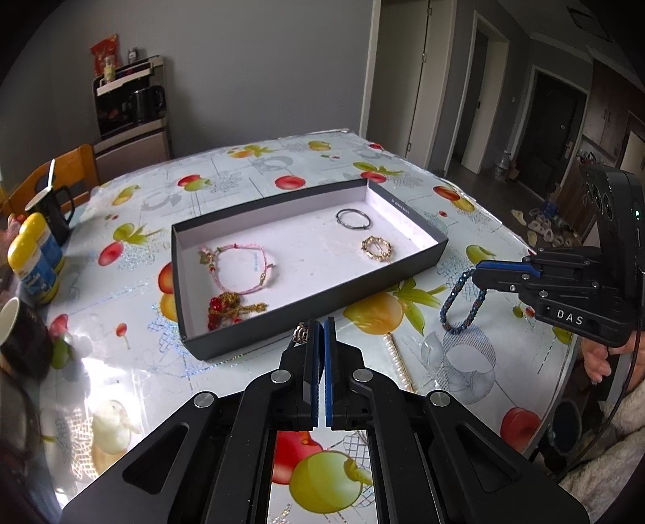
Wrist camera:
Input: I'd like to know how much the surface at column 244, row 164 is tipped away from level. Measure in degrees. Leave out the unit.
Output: 0
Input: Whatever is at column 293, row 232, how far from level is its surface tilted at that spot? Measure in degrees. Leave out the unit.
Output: 1
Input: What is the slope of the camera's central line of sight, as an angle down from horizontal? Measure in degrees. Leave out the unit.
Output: 44
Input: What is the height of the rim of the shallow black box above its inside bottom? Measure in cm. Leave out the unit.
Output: 4
